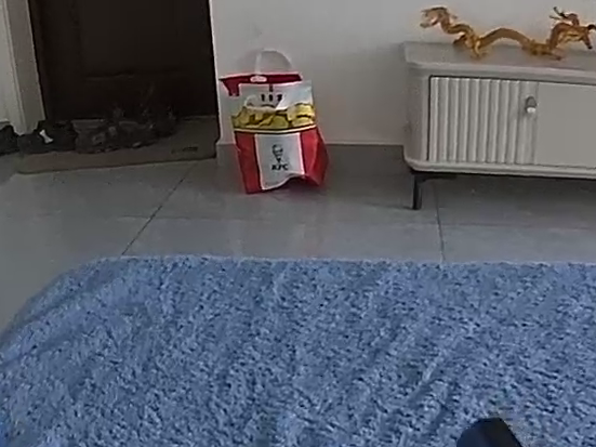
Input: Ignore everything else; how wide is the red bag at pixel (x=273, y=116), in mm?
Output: approximately 253 mm
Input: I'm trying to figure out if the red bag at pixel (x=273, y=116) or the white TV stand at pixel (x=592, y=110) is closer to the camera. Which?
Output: the white TV stand
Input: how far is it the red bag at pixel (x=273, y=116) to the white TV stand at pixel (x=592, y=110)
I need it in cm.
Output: approximately 88.6 cm
